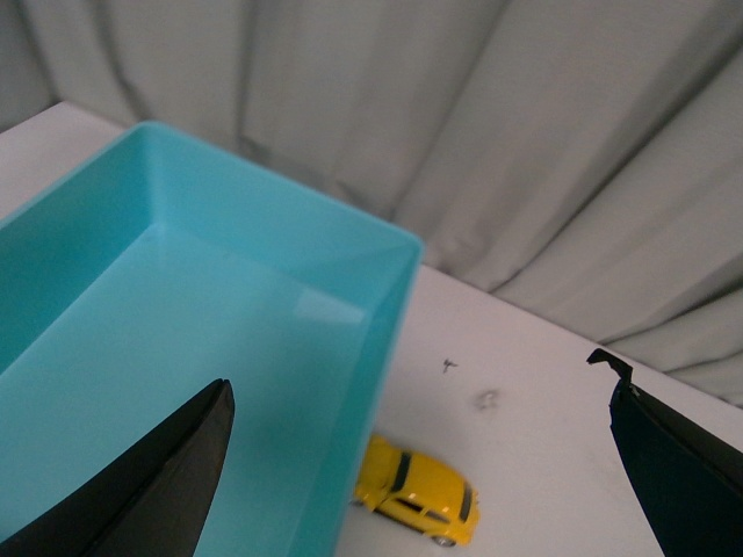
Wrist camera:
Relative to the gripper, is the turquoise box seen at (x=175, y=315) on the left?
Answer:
yes
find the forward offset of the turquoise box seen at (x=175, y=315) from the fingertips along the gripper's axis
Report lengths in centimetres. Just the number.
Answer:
23.9
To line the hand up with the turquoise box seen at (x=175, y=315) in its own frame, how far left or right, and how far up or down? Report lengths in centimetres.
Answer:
left: 16.9; down: 14.1
